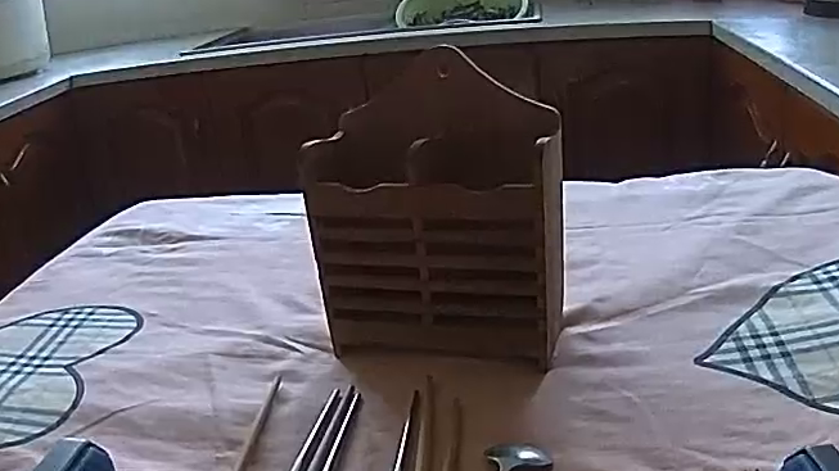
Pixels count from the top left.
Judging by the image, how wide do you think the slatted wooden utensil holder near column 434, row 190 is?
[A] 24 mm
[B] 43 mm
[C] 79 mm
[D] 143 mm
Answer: D
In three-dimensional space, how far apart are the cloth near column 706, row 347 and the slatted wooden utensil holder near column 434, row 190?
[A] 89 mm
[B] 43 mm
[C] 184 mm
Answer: C
